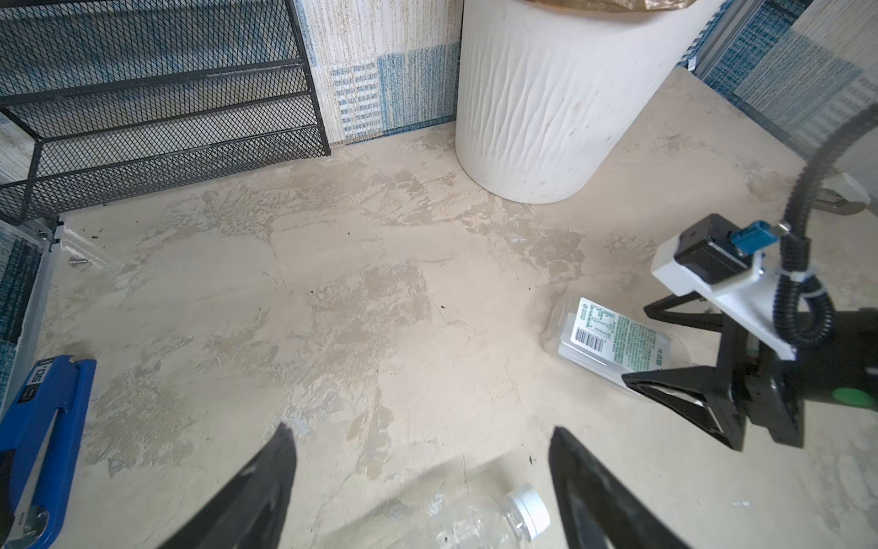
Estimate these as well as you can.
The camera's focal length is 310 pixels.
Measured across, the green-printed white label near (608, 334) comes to 1.9 in.
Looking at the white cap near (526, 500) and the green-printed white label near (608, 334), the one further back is the green-printed white label.
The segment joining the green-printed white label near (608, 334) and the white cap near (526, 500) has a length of 6.6 in.
